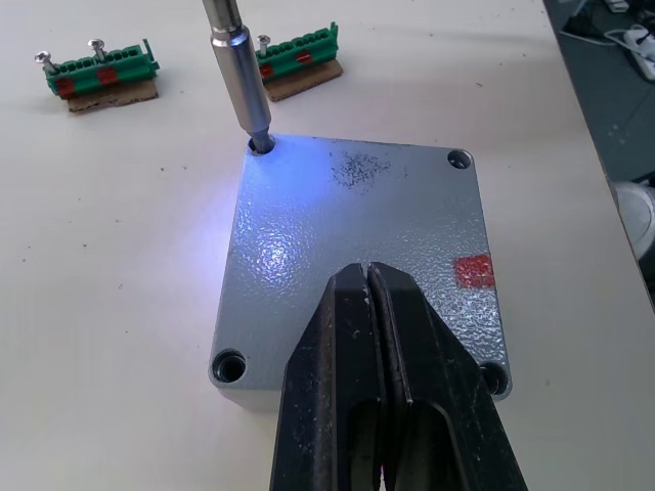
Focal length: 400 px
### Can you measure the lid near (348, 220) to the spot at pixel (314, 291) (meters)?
Approx. 0.02m.

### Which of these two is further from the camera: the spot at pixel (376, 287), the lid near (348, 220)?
The lid near (348, 220).

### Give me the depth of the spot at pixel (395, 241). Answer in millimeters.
Approx. 109mm.

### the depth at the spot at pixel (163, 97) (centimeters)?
Approx. 20cm.

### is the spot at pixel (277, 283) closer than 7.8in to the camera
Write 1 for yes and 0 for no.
1

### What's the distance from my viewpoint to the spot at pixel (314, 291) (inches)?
Approx. 4in.

